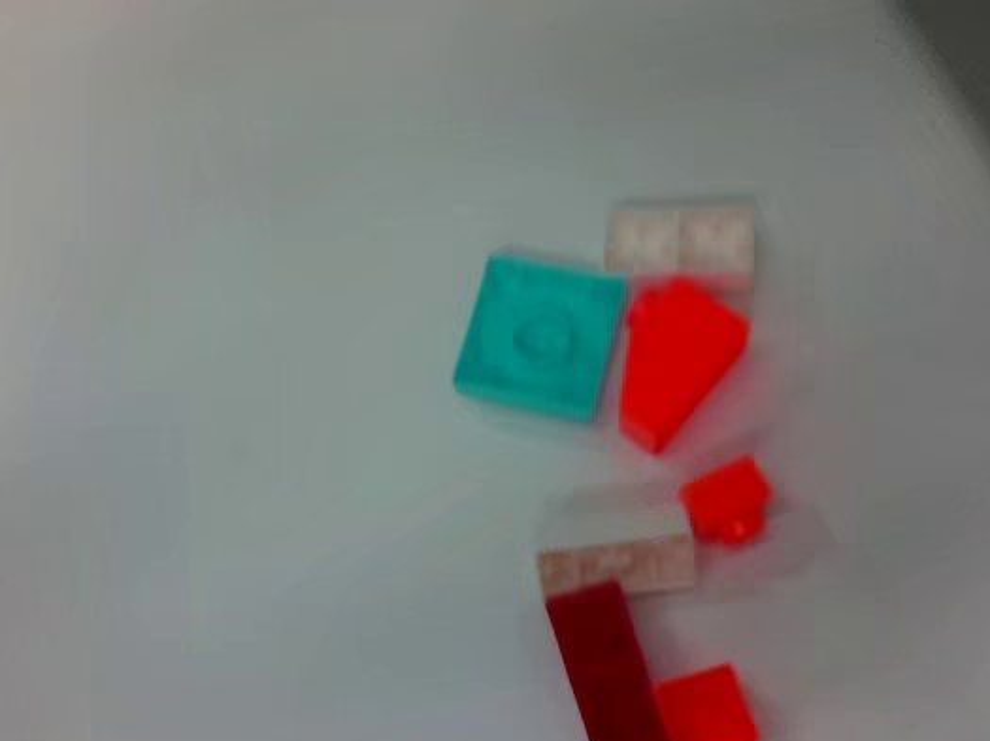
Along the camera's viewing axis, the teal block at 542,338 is 24.7 centimeters out.
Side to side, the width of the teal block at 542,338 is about 3.1 centimeters.
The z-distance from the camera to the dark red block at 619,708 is 22.0 centimeters.
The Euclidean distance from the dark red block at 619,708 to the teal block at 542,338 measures 8.0 centimeters.
